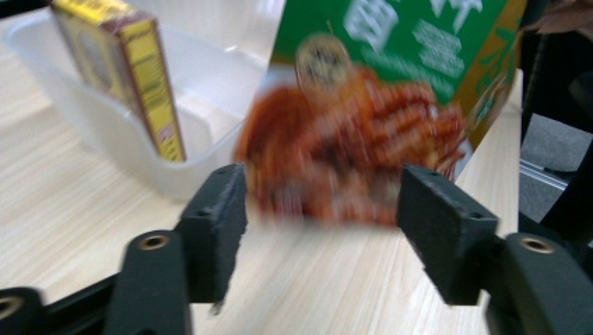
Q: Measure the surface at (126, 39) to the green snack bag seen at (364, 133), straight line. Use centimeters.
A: About 13.3cm, straight-line.
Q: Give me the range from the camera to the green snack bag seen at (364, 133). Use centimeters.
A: 17.9cm, roughly.
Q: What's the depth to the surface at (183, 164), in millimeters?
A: The depth is 187mm.
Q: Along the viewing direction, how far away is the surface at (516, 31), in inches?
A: 6.3in from the camera.
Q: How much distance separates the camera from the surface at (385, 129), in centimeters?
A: I'd estimate 18.0cm.
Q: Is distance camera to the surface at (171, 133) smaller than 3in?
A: no
